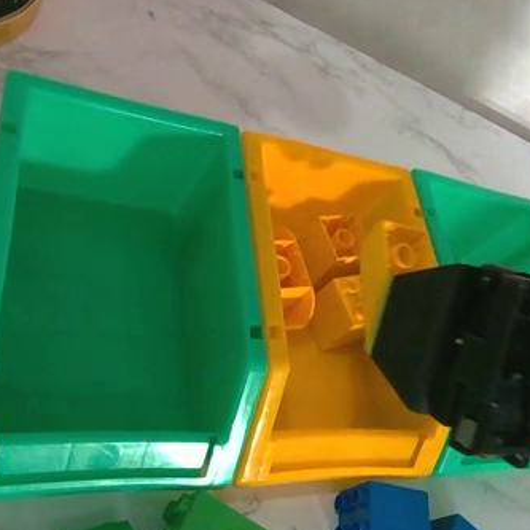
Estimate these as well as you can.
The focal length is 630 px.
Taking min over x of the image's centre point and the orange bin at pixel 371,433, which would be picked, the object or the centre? the centre
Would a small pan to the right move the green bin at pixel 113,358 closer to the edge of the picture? yes
